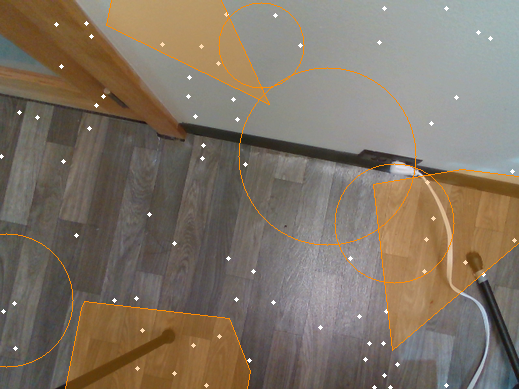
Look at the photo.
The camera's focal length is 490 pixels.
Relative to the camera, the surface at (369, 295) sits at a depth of 111.9 centimeters.
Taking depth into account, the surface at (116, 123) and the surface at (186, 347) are 54.5 centimeters apart.
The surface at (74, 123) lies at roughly 116.5 centimeters from the camera.
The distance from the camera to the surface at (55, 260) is 114.7 centimeters.
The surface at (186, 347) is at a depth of 112.5 centimeters.
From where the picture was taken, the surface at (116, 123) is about 116.2 centimeters away.
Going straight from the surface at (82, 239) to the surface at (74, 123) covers 27.5 centimeters.
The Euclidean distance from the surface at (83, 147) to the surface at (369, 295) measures 74.7 centimeters.
